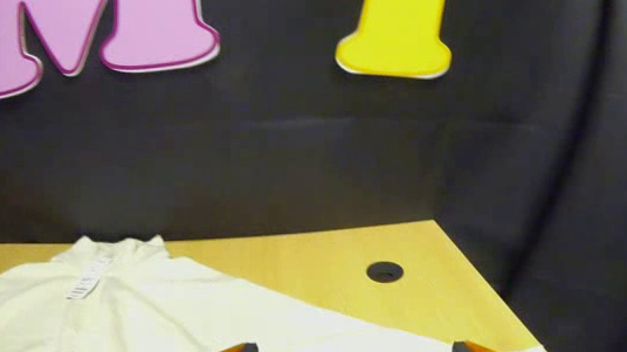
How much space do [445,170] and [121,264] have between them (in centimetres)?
57.2

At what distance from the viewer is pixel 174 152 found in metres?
0.54

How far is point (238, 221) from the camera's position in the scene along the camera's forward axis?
0.61 metres

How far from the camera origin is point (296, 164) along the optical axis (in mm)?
576

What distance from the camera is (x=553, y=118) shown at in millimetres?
580

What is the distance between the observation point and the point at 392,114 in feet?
1.83

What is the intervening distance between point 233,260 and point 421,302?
298 millimetres

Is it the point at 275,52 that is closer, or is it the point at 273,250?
the point at 275,52

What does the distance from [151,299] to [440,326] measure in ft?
1.25

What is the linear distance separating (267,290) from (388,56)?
41.0 centimetres

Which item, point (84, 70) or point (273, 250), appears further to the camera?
point (273, 250)

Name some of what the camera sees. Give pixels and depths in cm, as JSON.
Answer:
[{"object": "garment", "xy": [85, 340], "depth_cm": 35.9}]

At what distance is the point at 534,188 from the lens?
0.64 meters

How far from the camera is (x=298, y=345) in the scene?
399mm

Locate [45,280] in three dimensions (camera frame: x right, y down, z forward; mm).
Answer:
(-439, 183, 469)

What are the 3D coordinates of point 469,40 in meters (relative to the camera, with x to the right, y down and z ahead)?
(0.238, -0.243, 0.513)

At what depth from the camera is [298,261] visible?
1.880 feet

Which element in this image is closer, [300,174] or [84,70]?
[84,70]
